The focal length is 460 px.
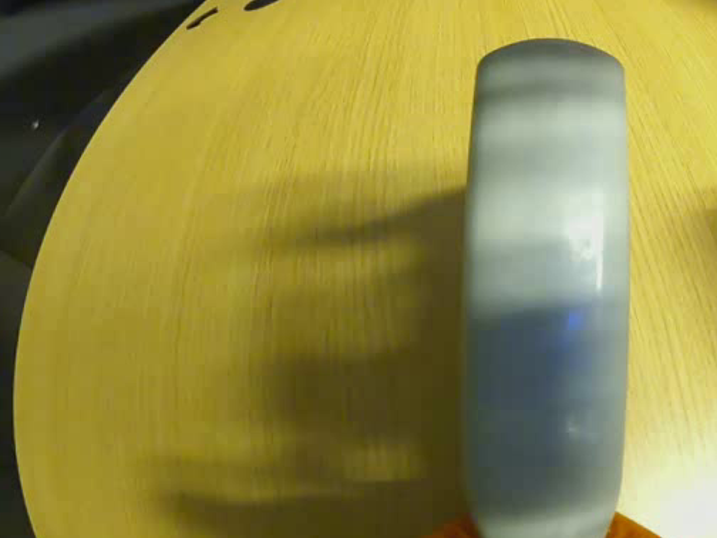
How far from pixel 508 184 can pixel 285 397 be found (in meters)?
0.160

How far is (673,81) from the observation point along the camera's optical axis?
200 millimetres

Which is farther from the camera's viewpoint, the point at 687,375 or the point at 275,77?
the point at 275,77

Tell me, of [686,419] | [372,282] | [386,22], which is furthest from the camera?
[386,22]

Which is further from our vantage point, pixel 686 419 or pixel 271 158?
pixel 271 158

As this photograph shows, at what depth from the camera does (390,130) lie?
24.8cm

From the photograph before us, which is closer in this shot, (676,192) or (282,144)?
(676,192)

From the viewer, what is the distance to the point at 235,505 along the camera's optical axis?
7.68 inches

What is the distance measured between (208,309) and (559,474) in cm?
21.0

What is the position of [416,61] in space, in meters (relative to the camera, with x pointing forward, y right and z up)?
(0.270, 0.025, 0.152)

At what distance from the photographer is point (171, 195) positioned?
0.302 meters

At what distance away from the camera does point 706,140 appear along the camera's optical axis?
17.8 centimetres

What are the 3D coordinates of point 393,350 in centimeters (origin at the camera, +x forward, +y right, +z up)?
(19.3, 1.4, -3.9)

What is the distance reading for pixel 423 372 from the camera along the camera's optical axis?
184 mm

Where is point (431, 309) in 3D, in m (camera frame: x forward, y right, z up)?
(0.194, 0.031, -0.020)

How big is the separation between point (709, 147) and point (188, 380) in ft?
1.020

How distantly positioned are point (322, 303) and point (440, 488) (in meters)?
0.107

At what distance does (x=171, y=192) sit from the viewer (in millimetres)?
303

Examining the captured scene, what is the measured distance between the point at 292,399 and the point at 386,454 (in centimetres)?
5.3

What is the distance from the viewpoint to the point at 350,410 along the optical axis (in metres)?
0.190

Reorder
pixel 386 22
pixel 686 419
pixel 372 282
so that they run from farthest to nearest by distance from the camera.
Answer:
pixel 386 22
pixel 372 282
pixel 686 419

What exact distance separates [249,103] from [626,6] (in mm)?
286

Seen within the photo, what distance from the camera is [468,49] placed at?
0.859ft
